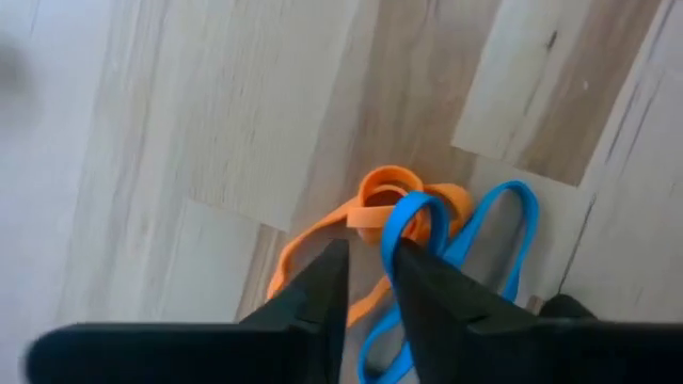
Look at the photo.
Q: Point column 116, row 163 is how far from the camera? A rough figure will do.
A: 13 cm
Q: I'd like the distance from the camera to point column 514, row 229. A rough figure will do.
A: 12 cm
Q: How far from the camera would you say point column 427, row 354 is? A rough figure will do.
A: 8 cm
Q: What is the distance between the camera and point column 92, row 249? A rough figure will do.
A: 14 cm
